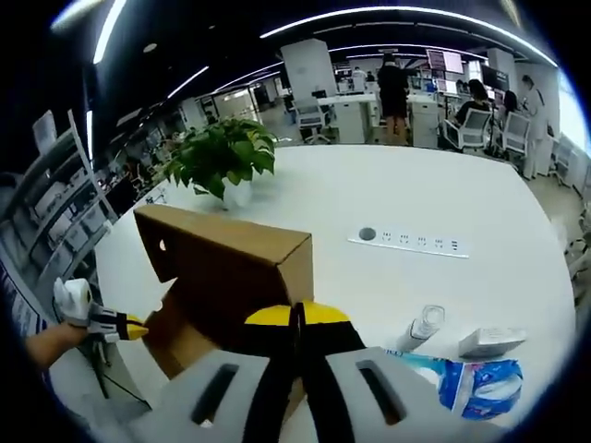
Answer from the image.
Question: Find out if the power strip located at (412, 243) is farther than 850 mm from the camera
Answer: no

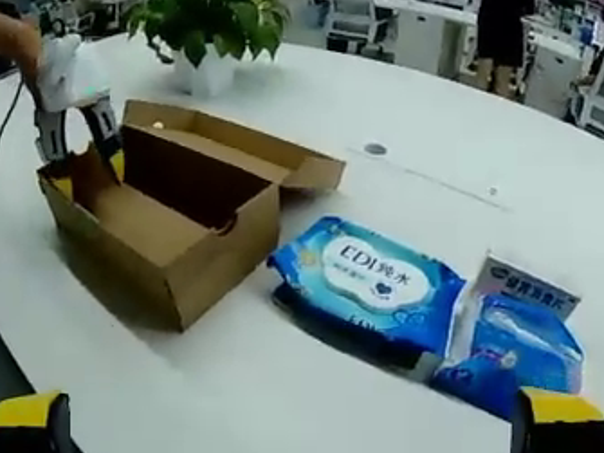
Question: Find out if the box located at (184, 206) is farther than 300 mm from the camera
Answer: yes

